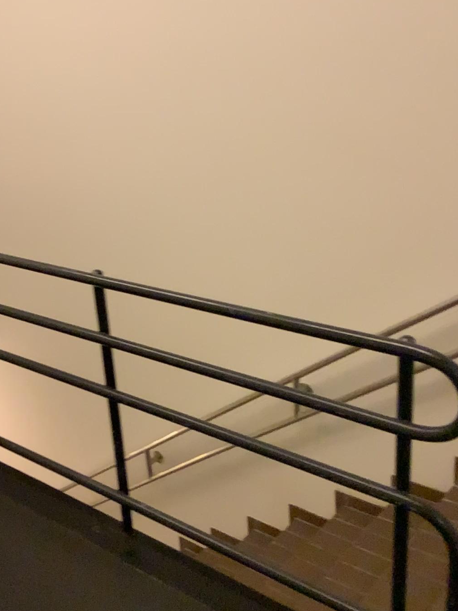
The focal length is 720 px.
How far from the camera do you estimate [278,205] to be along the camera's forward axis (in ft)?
9.94

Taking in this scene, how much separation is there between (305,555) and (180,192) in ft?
5.55

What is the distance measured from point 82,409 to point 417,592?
2689 millimetres

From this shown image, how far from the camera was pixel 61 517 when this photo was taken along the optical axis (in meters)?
2.39

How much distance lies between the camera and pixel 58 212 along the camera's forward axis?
3968 millimetres

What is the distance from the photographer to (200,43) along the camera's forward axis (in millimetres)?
3000

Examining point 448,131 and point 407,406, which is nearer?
point 407,406

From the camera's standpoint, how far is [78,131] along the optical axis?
363 centimetres

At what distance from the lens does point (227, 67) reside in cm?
295

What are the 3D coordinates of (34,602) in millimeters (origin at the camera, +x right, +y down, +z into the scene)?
(-557, 851, 2038)

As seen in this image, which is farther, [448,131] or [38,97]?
[38,97]

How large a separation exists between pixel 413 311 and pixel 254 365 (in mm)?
800

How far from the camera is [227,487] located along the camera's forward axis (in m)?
3.82

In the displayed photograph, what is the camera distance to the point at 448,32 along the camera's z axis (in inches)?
93.0

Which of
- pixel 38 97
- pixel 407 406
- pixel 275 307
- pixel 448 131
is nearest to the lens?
pixel 407 406

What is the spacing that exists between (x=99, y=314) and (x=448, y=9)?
149cm

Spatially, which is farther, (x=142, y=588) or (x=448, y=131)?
(x=448, y=131)

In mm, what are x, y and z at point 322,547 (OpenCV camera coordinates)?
(386, 1000, 2958)

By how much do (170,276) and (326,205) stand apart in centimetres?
100

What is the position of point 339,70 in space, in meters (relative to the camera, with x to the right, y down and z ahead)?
(0.40, -0.86, 2.64)

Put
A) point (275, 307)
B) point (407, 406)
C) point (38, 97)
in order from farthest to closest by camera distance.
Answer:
point (38, 97) → point (275, 307) → point (407, 406)

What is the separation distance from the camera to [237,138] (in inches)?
120

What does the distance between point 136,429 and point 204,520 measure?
64 cm
